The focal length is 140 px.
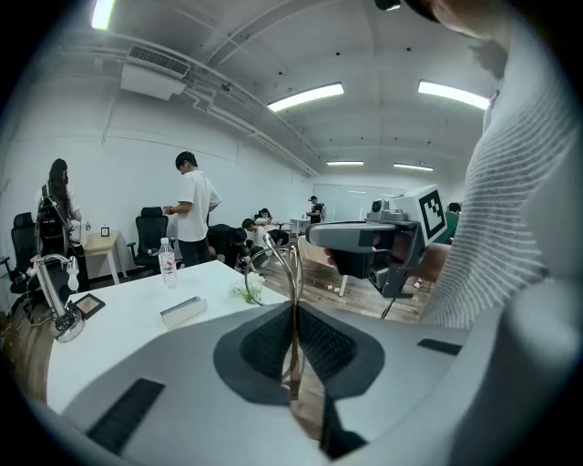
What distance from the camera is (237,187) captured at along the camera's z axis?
3.126 metres

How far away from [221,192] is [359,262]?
10.669 ft

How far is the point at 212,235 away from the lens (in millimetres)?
1966

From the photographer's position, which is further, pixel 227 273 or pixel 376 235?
pixel 227 273

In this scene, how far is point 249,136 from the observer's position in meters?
3.022

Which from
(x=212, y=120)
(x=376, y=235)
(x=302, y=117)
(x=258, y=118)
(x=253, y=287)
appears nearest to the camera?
(x=376, y=235)

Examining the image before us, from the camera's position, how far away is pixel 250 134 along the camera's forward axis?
8.675 feet

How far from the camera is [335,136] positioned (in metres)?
3.807

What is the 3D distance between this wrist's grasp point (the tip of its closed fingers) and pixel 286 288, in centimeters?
204.9

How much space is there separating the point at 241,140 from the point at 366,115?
3.197 m

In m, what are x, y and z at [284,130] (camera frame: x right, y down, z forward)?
(-0.237, -2.965, 3.445)

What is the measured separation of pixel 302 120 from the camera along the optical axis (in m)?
3.297

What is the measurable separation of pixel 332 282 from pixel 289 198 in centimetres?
354.1

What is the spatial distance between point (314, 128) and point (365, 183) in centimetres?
257.6

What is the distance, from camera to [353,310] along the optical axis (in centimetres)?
152.8

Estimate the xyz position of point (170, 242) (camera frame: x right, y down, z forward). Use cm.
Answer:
(-176.7, 14.6, 160.3)

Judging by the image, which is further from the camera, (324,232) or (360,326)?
(324,232)

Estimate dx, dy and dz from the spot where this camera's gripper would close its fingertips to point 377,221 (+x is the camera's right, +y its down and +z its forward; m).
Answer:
(0.116, -0.069, 0.072)

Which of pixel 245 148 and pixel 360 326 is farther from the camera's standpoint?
pixel 245 148

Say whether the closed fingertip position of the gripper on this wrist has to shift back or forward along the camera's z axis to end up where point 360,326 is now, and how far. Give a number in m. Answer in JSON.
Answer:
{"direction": "back", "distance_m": 0.047}

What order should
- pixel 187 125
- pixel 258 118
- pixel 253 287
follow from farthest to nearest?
pixel 258 118, pixel 187 125, pixel 253 287

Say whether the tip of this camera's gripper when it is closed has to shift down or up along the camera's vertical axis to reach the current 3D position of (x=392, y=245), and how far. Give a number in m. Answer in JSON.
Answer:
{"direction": "up", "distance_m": 0.037}

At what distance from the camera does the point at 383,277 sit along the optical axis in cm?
16.6

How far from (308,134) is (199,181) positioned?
414.8cm

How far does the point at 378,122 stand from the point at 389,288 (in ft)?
14.646

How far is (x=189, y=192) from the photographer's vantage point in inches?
41.84

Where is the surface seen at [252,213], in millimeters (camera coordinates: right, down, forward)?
(-1099, -526, 3665)
